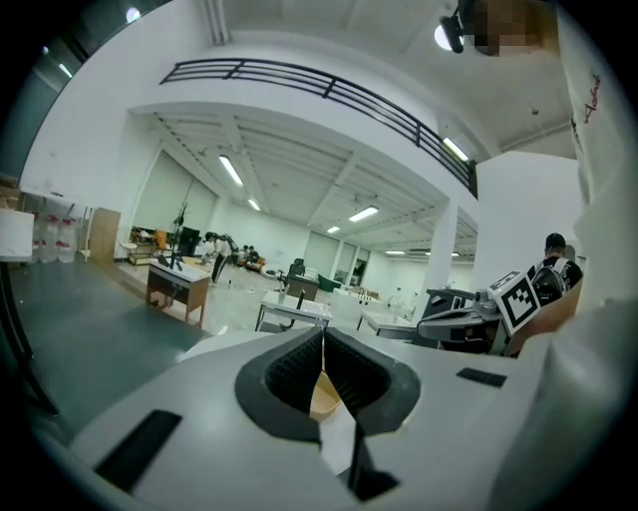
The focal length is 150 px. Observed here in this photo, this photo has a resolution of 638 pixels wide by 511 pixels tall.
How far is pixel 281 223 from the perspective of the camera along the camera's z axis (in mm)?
5112

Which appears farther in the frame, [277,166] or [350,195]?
[350,195]

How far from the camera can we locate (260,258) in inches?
196.11

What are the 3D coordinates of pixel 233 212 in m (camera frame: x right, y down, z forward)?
(-3.055, -1.427, 4.763)

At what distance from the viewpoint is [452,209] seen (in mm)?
1715

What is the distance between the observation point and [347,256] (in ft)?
17.697

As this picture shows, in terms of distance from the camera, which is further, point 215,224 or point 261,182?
point 215,224

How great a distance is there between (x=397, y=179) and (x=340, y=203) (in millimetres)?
1823

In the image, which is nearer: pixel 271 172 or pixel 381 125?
pixel 381 125

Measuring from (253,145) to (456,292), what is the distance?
3544 mm

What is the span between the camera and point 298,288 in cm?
363.2

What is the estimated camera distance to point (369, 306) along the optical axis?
426.0 centimetres

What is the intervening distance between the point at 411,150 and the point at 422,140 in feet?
2.099

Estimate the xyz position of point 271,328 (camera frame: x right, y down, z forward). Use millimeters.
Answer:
(-533, 823, 1486)

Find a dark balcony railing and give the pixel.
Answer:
[328, 90]

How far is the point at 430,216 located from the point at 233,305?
4.143 m

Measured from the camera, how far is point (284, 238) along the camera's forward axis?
16.860 ft

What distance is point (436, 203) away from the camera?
231.8cm
